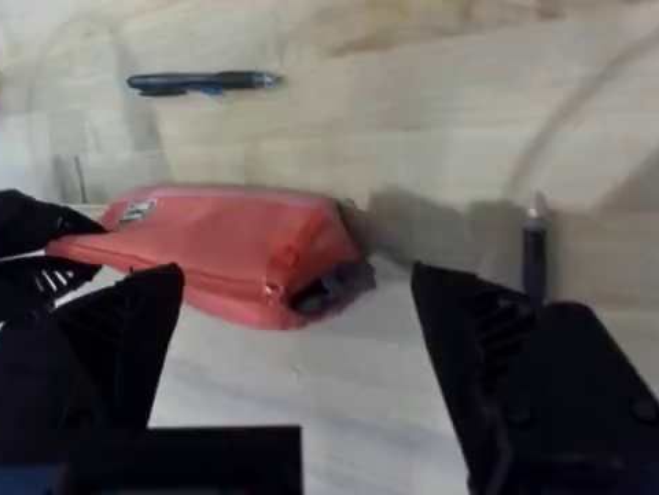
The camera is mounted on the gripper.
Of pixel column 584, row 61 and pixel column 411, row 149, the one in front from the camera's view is pixel column 584, row 61.
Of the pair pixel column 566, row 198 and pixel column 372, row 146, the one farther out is pixel column 372, row 146.
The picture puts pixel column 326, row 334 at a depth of 0.352 m.
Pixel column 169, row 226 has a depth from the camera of 0.320 m.
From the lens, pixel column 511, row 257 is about 0.277 m away.
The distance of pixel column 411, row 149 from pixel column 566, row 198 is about 0.085 m.
